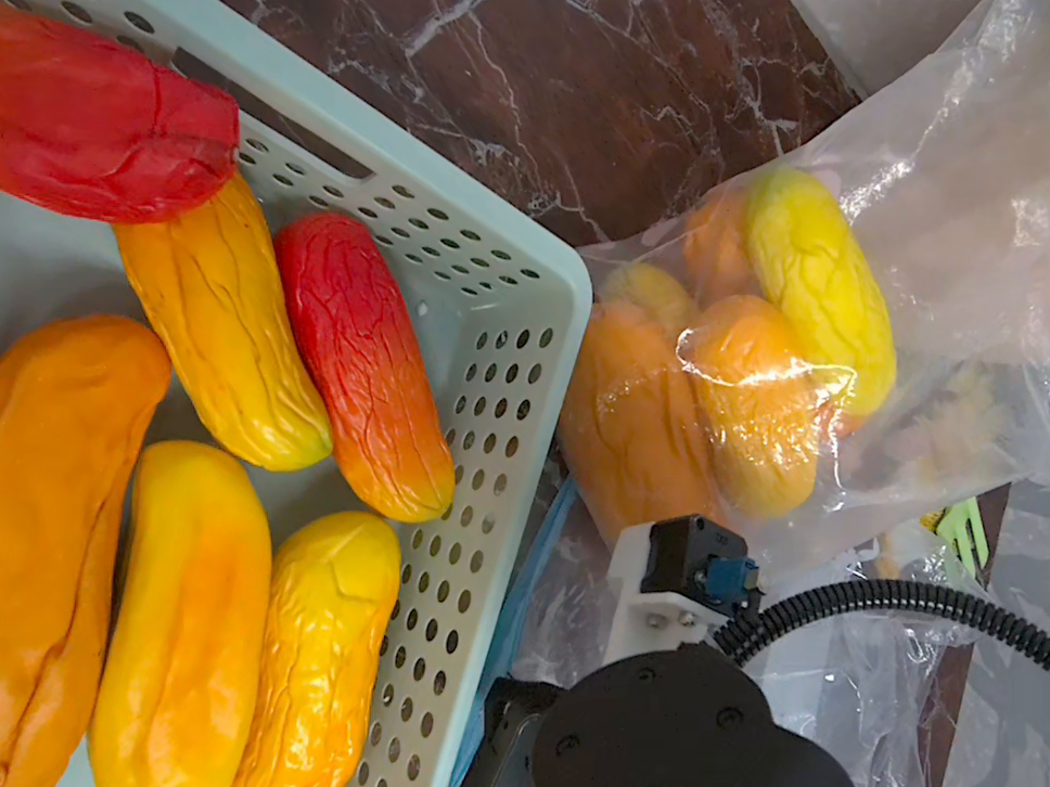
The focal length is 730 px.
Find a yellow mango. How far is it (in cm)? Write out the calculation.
Position in the image: (810, 261)
Endpoints: (766, 176), (879, 407)
Apparent span = sqrt((879 - 766)^2 + (407 - 176)^2) = 257 px
Actual span: about 11.3 cm
Distance from the camera = focal length * actual span / apparent span = 730 * 11.3 / 257 = 32.1 cm
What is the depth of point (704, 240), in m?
0.361
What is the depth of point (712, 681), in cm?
18.1
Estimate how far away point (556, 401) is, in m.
0.285
